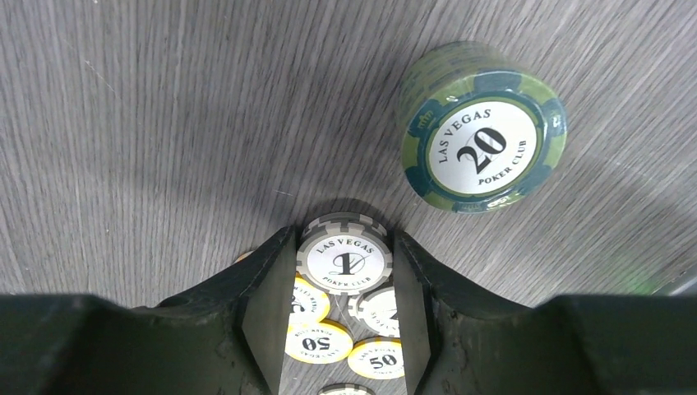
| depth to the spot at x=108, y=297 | 0.18 m. |
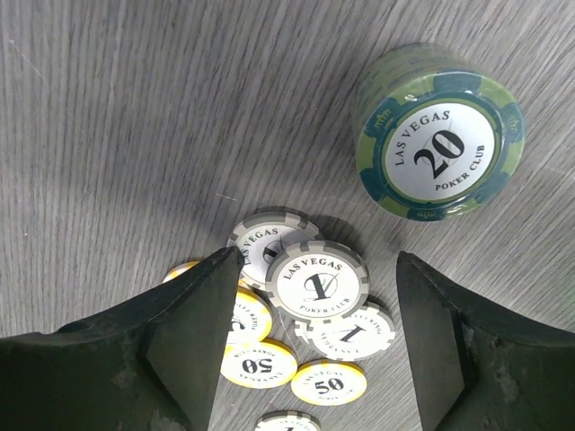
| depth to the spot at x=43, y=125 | 0.13 m. |
